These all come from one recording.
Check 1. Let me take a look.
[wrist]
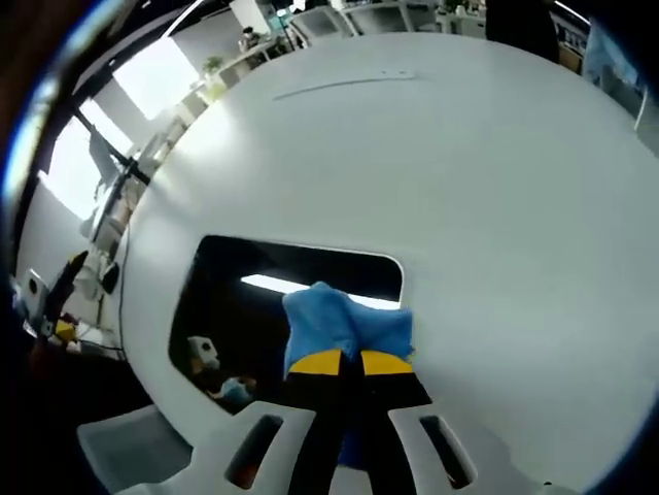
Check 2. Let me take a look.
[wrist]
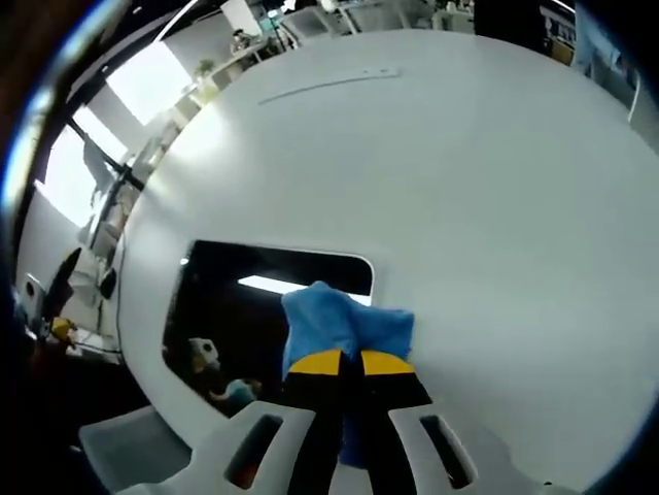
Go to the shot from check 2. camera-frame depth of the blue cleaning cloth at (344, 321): 4.5 inches
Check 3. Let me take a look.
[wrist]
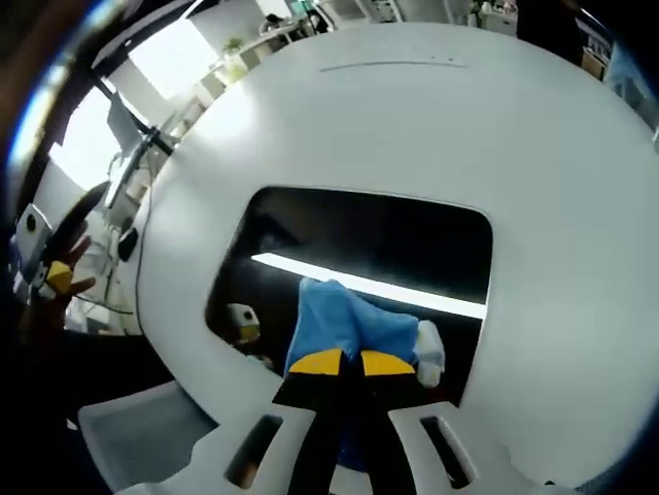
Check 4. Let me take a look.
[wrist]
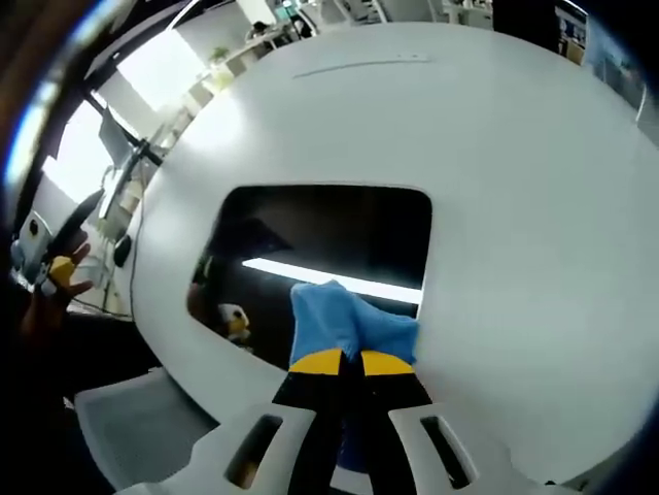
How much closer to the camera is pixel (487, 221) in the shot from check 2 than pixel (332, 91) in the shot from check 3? 5.5 inches
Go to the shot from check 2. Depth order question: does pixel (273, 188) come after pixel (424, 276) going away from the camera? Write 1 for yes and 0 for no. 1
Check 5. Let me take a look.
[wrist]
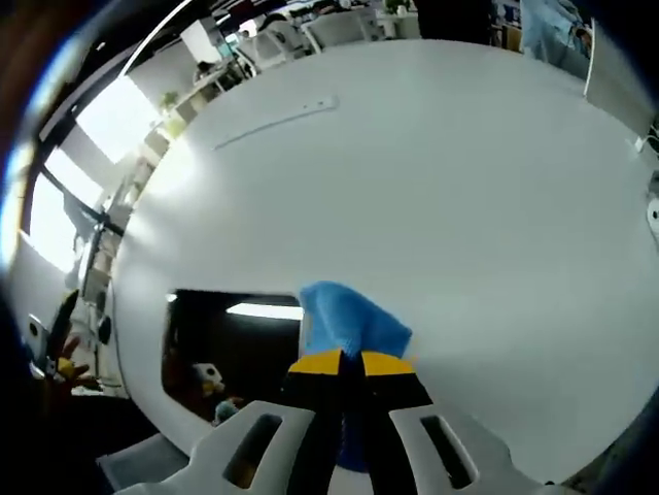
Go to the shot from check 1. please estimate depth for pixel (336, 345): 4.3 inches
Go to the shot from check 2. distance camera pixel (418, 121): 8.1 inches
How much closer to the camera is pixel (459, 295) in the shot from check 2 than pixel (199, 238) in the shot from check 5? 5.8 inches
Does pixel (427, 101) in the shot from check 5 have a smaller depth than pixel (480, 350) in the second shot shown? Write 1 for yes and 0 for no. 0
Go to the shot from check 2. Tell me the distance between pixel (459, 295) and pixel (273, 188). 8.1 inches
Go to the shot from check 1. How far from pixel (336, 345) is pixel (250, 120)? 17.1 inches
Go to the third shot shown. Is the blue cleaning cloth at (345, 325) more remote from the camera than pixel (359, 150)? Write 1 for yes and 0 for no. 0
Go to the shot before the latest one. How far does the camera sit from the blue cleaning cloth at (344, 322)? 4.5 inches
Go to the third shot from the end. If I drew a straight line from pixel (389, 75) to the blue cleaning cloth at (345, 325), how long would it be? 14.4 inches
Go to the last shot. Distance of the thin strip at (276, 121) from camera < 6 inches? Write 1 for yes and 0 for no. 0
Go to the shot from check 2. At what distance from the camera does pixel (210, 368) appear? 6.0 inches
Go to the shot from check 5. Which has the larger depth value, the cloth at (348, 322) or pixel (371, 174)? pixel (371, 174)
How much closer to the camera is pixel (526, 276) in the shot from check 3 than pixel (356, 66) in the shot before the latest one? 7.5 inches
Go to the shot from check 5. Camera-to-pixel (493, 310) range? 5.6 inches
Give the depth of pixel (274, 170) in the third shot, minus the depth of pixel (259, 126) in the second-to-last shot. -2.6 inches
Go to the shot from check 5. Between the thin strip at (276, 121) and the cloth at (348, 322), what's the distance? 16.1 inches
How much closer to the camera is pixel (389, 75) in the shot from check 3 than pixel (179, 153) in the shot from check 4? 6.8 inches
